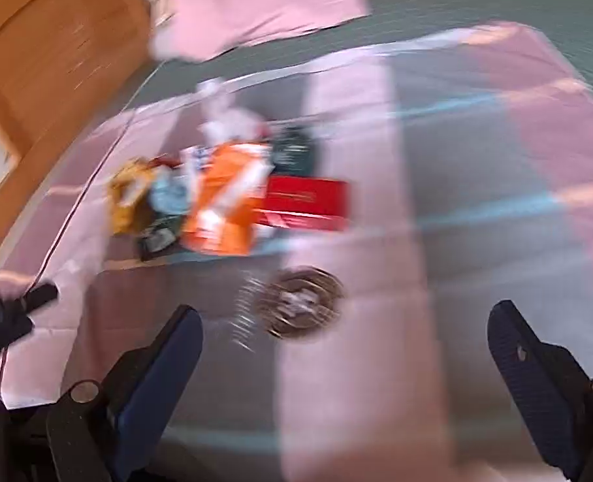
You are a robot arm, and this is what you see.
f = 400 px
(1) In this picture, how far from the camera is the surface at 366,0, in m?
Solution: 0.90 m
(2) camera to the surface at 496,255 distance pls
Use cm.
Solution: 33 cm
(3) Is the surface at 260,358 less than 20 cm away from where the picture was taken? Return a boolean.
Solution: false
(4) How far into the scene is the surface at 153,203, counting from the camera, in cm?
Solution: 45 cm
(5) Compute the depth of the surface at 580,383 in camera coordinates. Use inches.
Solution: 3 in
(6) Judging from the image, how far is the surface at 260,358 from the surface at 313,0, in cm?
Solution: 81 cm
